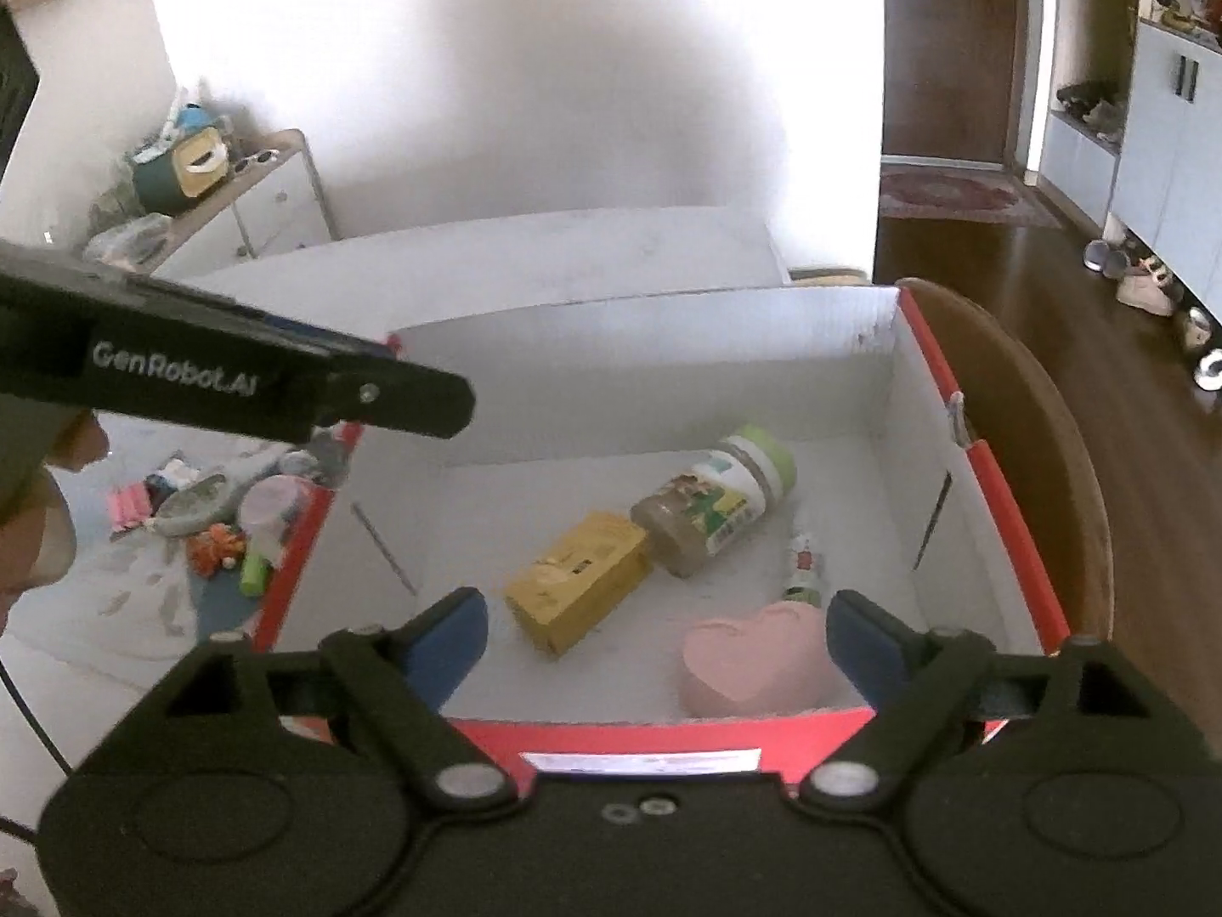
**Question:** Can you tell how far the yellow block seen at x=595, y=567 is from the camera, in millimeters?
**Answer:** About 297 mm

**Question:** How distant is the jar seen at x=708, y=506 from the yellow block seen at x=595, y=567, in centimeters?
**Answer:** About 6.1 cm

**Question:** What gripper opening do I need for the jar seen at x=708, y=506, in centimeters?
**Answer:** About 4.1 cm

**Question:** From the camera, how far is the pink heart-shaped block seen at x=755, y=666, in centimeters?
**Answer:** About 25.1 cm

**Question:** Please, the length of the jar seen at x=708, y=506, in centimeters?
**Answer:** About 8.9 cm

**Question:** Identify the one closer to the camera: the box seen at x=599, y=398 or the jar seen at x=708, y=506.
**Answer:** The jar

